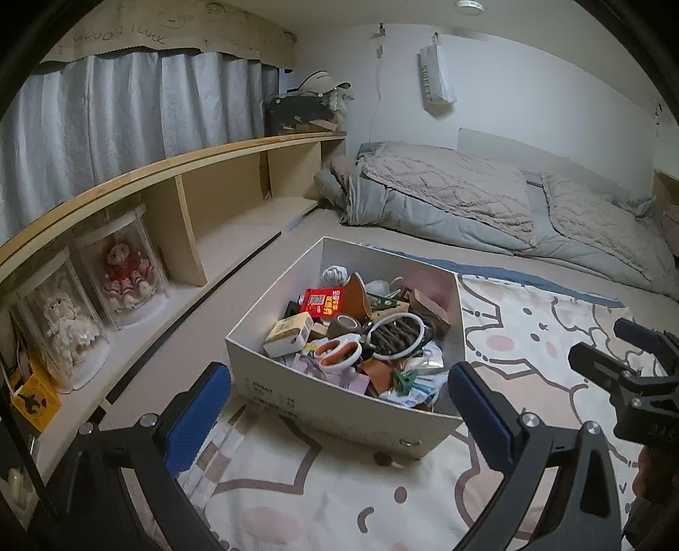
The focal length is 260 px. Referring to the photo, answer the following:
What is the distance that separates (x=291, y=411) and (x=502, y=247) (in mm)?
840

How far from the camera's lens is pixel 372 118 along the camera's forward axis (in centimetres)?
105.5

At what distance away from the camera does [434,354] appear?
0.357 metres

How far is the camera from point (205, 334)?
0.435 m

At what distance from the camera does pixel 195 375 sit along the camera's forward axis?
1.170 feet

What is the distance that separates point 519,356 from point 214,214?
93.9cm

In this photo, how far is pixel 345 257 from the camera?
48.9cm

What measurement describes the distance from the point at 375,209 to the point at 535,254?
2.018 ft

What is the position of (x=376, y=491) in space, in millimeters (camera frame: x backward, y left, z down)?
(-222, -44, 222)

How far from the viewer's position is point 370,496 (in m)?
0.217

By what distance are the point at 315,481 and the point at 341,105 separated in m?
1.235

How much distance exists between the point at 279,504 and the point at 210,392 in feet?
0.708

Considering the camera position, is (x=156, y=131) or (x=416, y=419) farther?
(x=156, y=131)

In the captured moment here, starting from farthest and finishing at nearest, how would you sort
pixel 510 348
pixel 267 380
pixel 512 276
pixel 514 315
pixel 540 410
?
pixel 512 276
pixel 514 315
pixel 510 348
pixel 540 410
pixel 267 380

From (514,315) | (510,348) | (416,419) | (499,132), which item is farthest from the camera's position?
(499,132)

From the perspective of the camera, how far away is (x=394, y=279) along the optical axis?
0.467 metres

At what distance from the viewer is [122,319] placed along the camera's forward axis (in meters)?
0.387

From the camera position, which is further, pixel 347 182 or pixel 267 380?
pixel 347 182

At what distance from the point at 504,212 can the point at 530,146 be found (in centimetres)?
53.5

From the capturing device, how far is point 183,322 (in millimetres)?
458

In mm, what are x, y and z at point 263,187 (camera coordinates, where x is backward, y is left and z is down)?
(-1032, 314, -442)

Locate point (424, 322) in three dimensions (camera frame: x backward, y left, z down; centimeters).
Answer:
(-33.6, -11.8, 4.3)
